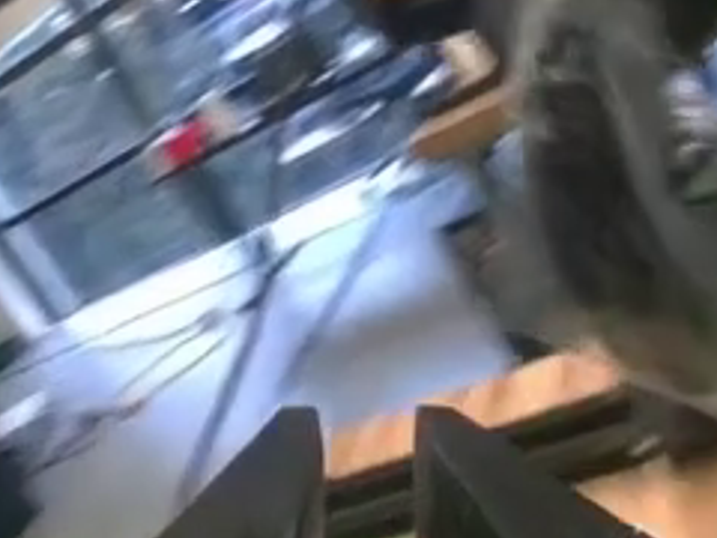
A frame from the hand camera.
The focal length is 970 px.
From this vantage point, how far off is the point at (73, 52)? 488 centimetres
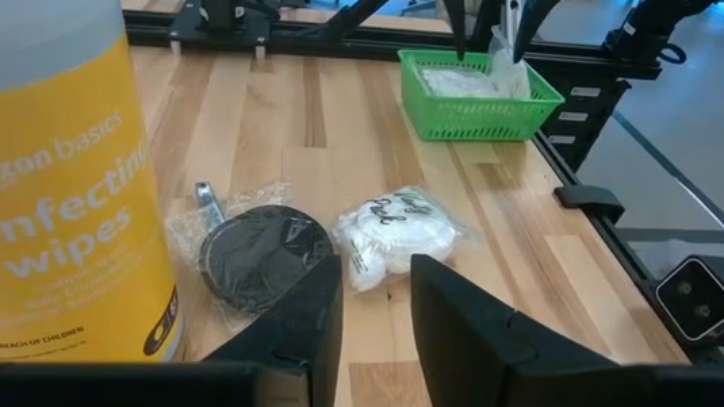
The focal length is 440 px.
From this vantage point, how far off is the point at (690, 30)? 385 centimetres
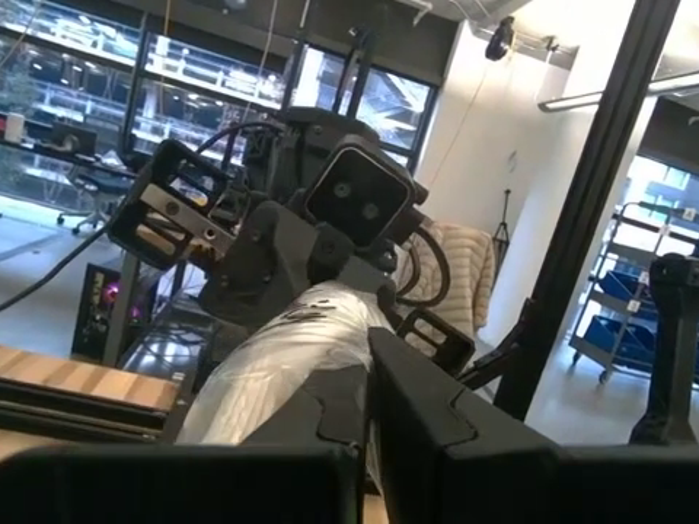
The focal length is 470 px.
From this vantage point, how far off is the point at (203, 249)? 23 centimetres
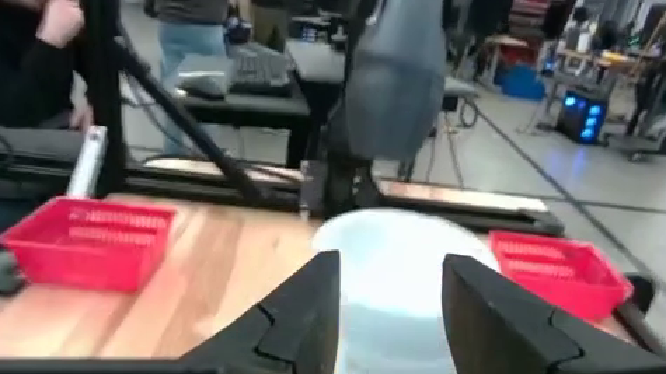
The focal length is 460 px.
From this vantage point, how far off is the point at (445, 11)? 20 centimetres
